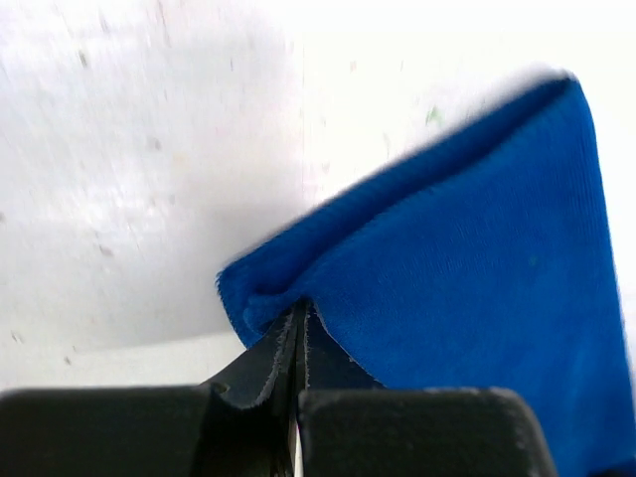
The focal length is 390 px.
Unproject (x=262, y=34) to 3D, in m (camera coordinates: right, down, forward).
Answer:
(-0.018, -0.059, 0.110)

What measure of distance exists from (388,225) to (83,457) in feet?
0.406

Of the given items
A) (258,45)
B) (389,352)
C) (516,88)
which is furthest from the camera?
(389,352)

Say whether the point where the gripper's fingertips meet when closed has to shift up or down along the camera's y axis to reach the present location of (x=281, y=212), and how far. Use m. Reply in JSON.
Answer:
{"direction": "up", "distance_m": 0.035}

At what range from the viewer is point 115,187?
0.119 meters

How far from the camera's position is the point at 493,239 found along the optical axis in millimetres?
157

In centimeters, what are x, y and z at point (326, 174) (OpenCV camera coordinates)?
(0.1, -2.3, 13.1)

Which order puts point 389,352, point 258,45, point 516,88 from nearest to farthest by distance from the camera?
point 258,45 < point 516,88 < point 389,352

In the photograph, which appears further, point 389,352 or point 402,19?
point 389,352

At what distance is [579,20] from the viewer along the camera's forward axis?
0.126 meters

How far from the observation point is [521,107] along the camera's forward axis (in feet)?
0.444

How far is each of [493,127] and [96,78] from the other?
0.127 meters

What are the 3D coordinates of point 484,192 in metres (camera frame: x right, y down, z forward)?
(0.060, -0.019, 0.145)

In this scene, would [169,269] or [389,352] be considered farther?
[389,352]

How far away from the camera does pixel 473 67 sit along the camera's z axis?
0.412 ft

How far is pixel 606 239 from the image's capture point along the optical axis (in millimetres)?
168

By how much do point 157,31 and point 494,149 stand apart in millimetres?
116

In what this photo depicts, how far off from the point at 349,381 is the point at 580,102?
0.130 meters

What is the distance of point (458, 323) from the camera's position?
17.4 cm

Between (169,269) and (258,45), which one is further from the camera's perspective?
(169,269)

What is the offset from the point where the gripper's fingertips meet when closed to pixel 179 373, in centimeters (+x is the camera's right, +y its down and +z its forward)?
(-5.0, 2.8, 0.7)

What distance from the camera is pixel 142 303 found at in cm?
13.8

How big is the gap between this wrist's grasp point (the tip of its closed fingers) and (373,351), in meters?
0.044

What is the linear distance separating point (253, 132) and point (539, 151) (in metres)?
0.104

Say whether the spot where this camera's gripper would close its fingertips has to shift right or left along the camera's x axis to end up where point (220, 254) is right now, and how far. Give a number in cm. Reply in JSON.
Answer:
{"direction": "left", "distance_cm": 2.9}

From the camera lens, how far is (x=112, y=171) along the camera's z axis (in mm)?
117

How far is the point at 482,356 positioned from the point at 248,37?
168 millimetres
